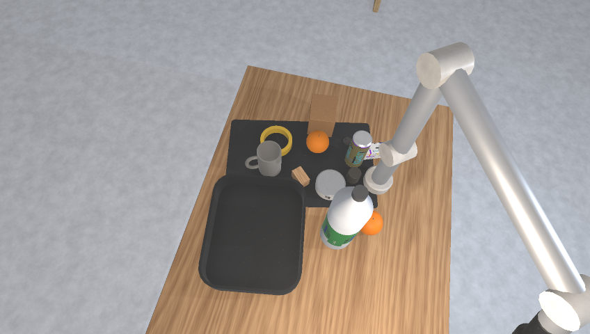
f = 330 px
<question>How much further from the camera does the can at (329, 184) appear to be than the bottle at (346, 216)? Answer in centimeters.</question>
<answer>26.2 cm.</answer>
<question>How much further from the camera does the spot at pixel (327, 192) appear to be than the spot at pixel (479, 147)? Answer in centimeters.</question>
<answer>38.8 cm.</answer>
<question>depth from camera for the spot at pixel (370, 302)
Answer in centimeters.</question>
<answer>83.8 cm.</answer>
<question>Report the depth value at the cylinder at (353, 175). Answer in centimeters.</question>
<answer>94.8 cm.</answer>
